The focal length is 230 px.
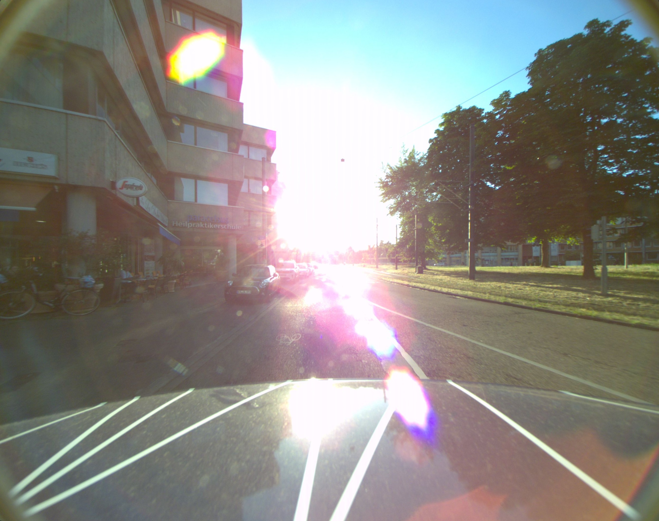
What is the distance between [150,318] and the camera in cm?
662

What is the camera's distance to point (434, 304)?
29.7 feet

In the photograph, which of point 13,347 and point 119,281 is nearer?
point 13,347

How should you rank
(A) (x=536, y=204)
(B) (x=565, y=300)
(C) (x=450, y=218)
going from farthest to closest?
(C) (x=450, y=218)
(A) (x=536, y=204)
(B) (x=565, y=300)

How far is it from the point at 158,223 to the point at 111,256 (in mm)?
5835

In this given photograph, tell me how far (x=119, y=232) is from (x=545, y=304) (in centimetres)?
1867

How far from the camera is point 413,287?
46.3 ft

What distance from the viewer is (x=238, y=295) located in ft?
27.5

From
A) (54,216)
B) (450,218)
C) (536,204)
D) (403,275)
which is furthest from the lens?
(403,275)

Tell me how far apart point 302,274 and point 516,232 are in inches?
664

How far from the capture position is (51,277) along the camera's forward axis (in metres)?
6.29

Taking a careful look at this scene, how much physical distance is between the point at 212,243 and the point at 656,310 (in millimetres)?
28096

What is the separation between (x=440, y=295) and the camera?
11324 mm

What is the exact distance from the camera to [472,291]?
12.4 meters

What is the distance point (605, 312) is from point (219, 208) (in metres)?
19.8

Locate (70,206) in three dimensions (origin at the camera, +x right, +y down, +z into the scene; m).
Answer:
(-7.51, -1.63, 6.67)

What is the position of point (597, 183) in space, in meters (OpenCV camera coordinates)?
(13.12, -3.91, 11.39)

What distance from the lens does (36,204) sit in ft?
19.4

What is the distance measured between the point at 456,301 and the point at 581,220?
9587 millimetres

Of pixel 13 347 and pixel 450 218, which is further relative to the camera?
pixel 450 218

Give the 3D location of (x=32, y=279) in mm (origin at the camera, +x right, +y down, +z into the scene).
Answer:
(-7664, 423, 5950)

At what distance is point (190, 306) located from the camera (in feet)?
27.6

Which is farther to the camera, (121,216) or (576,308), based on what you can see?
(121,216)
